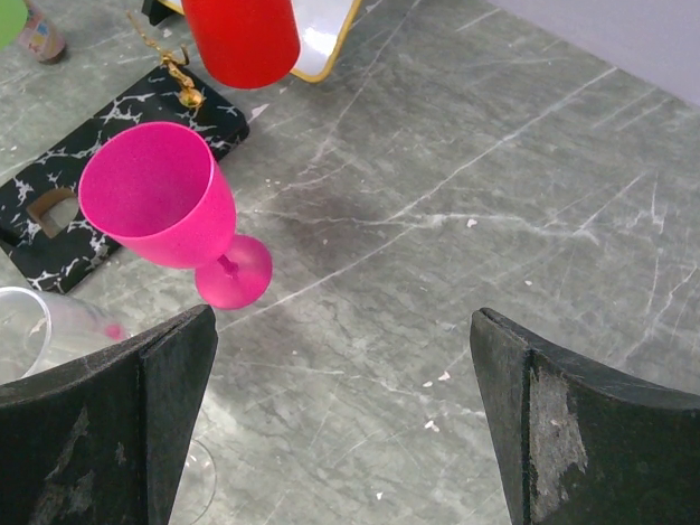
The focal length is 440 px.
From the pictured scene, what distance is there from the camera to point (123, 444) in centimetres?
8.9

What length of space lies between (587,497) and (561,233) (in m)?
0.37

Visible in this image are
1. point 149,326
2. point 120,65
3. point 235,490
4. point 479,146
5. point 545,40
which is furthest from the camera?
point 120,65

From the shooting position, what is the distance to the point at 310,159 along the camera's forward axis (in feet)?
1.50

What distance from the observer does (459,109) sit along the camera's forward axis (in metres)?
0.47

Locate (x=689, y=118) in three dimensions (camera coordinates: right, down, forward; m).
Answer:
(0.349, -0.148, 0.439)

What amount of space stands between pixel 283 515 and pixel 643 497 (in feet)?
1.10

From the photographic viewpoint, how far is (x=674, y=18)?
400 millimetres

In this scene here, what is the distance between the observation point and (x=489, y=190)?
0.43 metres

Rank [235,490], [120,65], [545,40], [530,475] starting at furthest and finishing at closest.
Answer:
[120,65]
[545,40]
[235,490]
[530,475]

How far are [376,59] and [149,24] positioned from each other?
0.29 meters

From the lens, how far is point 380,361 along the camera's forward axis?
379 mm

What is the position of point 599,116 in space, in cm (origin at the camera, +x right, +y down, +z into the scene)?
(26.0, -15.1, 44.8)

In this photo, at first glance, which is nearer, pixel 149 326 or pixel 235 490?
pixel 235 490

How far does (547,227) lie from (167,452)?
0.39 metres

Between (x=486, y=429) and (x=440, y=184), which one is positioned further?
(x=440, y=184)

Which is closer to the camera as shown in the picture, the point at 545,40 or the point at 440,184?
the point at 440,184

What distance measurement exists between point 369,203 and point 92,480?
0.37 meters

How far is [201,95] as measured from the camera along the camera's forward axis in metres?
0.47

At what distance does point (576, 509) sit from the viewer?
0.264 ft

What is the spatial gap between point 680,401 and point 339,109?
45.6cm

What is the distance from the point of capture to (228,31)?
306 mm

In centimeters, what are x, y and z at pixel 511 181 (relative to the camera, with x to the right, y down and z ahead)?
(16.0, -8.0, 43.0)
